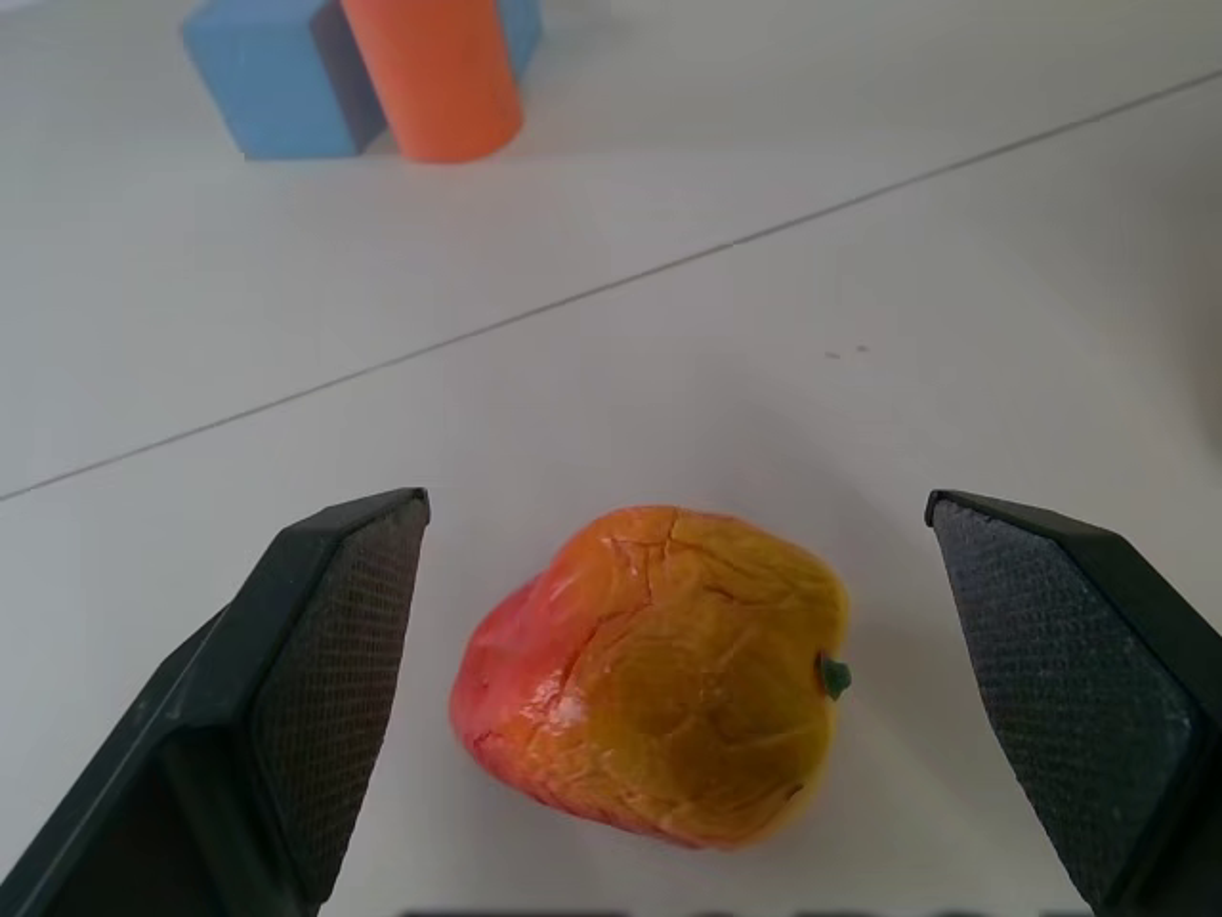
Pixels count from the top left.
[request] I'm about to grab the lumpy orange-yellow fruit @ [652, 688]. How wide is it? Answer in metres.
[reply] About 0.059 m.
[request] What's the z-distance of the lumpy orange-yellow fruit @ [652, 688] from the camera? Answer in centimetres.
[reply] Maybe 10.5 cm.
